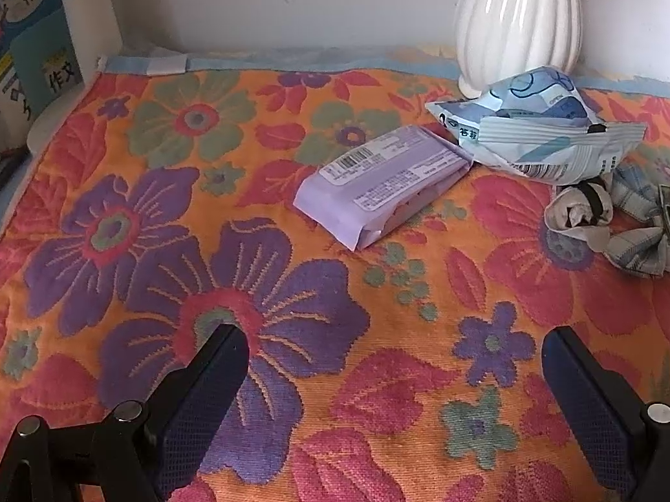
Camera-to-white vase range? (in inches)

The distance from the camera to the white vase is 8.3 inches.

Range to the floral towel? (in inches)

Measured from the camera, the floral towel is 4.4 inches away.

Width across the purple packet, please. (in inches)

The width across the purple packet works out to 1.7 inches.

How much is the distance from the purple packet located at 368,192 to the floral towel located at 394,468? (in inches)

The floral towel located at 394,468 lies at a distance from the purple packet located at 368,192 of about 4.4 inches.

